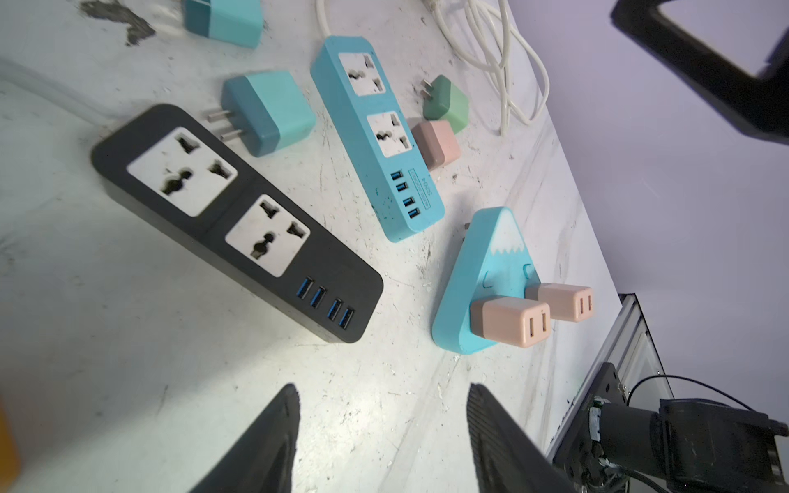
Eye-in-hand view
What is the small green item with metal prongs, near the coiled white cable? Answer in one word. Plug
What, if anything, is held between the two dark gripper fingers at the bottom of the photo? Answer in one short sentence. The gripper is not holding anything.
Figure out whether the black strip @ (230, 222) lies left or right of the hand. Left.
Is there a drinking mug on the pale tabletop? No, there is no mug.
